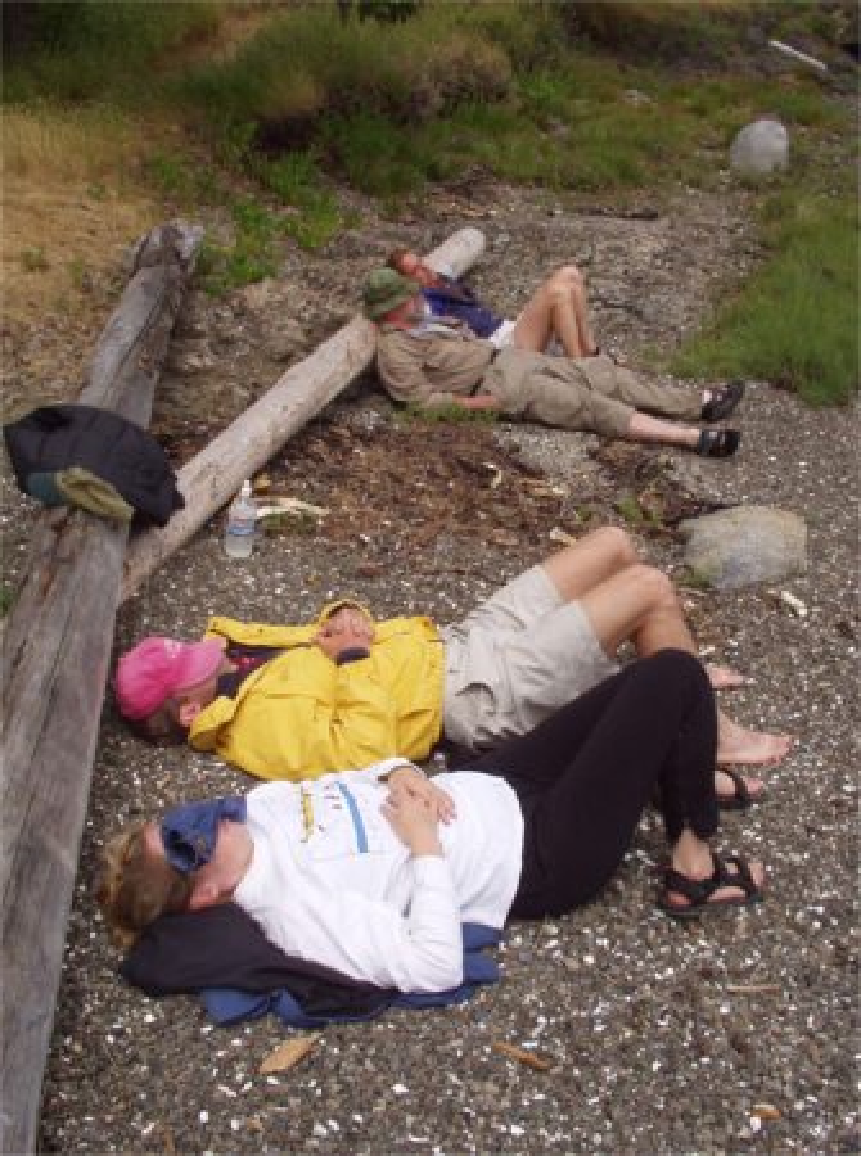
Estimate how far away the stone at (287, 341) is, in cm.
876.6
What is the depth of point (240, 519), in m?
6.125
